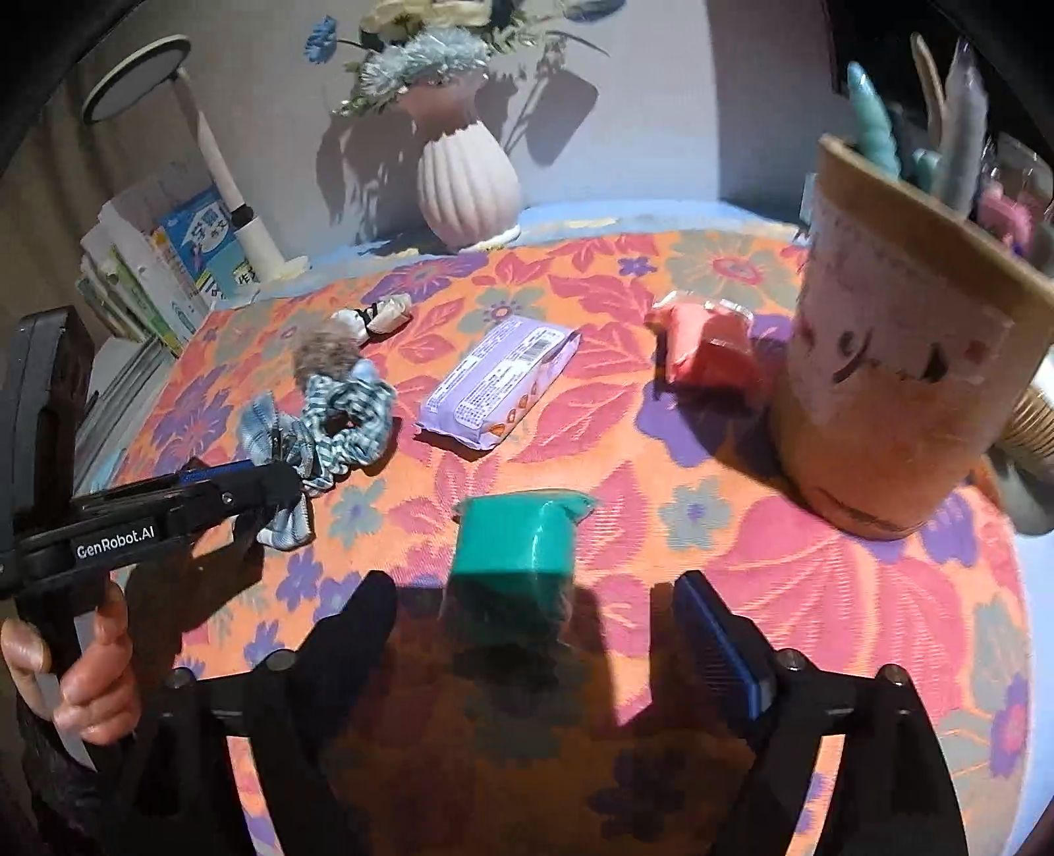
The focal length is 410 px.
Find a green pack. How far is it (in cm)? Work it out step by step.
Position in the image: (518, 547)
Edge pixels: (497, 645), (530, 490)
Size in pixels = sqrt((530 - 497)^2 + (645 - 490)^2) = 158 px
True size ≈ 4.9 cm
Distance from the camera = focal length * true size / size in pixels = 410 * 4.9 / 158 = 12.7 cm
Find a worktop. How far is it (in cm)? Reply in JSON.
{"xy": [791, 593], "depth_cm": 11.4}
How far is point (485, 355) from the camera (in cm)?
19.0
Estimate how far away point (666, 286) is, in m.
0.23
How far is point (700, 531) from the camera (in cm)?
13.6
